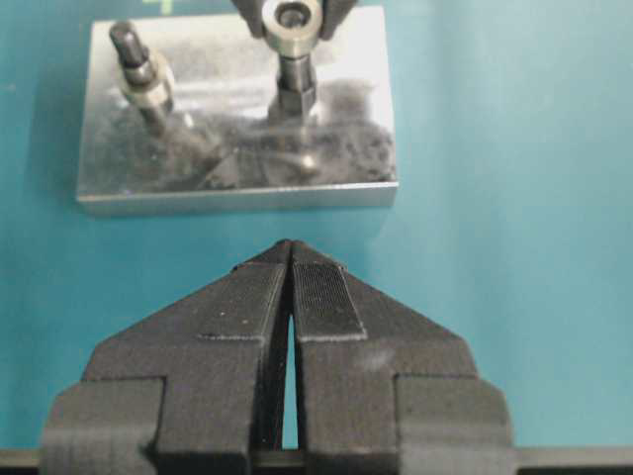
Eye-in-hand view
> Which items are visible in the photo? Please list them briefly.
Metal block, upright pegs, ring-shaped parts, dark gripper fingers, blue-green surface
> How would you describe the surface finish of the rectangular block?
The block has a shiny, reflective metallic finish with darker, mottled patches.
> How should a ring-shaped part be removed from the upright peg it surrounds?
Grip the ring and lift it straight up.
> Checking: how far is the washer at [295, 46] from my camera right now? Measure in inches. No need to be exact. Reply in plain English.
Roughly 9 in from the viewpoint.
